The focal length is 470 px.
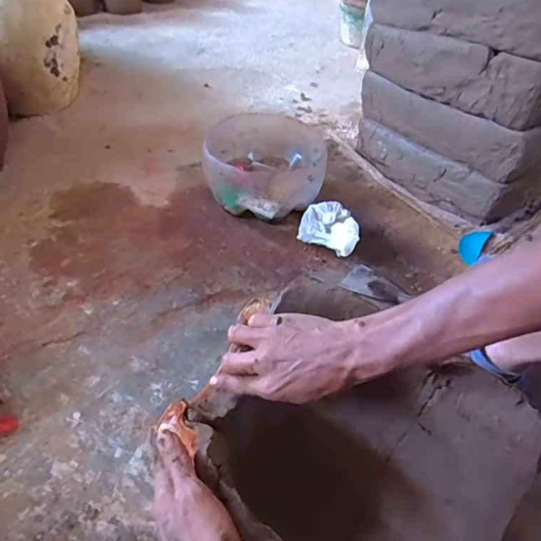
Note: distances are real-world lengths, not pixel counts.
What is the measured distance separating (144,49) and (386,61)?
1.016 m

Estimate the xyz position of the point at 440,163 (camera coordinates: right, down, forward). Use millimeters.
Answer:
(337, -212, 929)

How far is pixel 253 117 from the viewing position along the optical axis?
0.995 m

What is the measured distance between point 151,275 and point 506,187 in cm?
66.5

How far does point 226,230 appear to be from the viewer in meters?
0.899

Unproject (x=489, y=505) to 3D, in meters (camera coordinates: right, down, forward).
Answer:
(0.219, 0.235, 0.472)

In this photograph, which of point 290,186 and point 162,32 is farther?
point 162,32

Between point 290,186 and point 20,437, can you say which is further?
point 290,186

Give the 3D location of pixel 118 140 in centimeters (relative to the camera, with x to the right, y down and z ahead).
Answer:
(-37.5, -32.1, 113.8)

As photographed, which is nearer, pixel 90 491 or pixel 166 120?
pixel 90 491

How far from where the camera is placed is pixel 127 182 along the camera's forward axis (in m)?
0.995

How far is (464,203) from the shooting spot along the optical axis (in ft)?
3.083

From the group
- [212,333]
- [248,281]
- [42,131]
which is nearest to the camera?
[212,333]

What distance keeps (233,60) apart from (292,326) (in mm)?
1391

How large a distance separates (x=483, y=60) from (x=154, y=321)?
0.683m

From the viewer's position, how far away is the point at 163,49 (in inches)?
63.83

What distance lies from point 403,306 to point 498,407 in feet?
0.527

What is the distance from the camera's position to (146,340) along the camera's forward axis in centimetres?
70.8

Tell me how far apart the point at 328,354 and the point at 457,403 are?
16.6 cm

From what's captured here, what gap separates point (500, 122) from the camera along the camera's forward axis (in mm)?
796

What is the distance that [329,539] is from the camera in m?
0.482

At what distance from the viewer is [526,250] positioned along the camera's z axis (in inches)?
14.59

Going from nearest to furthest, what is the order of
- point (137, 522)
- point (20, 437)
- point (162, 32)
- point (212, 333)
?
point (137, 522)
point (20, 437)
point (212, 333)
point (162, 32)
